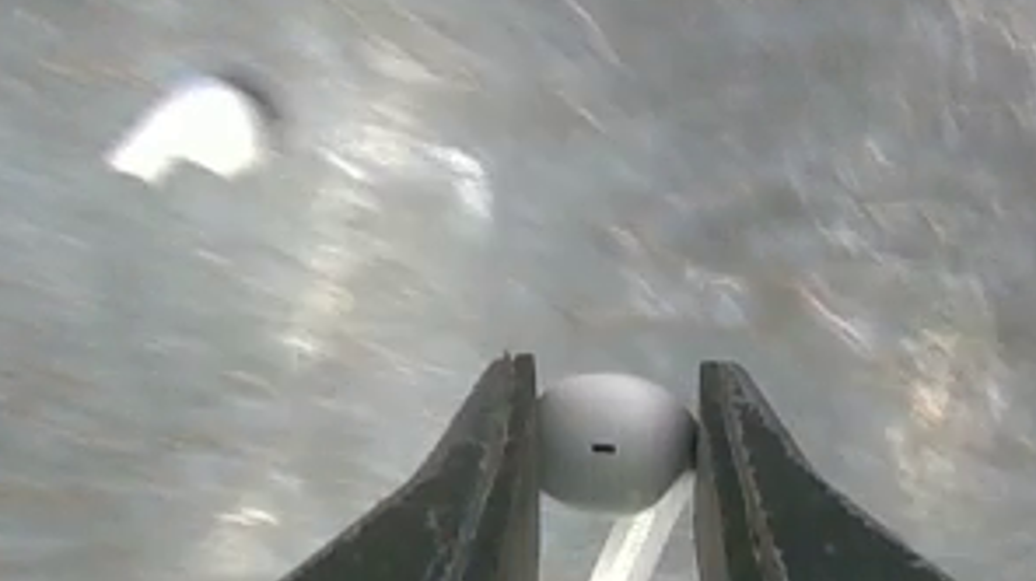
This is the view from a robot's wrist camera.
What's the grasp width for the loose earbud at pixel (187, 127) (cm)?
Answer:
I'd say 1.9cm.
Give an estimate of the overall length of the loose earbud at pixel (187, 127). In cm, please.
Answer:
Best guess, 3.2cm.
Report the point-to-point distance between the loose earbud at pixel (187, 127) and the white earbud at pixel (614, 439). In cm, please.
Answer:
It comes to 17.2cm.
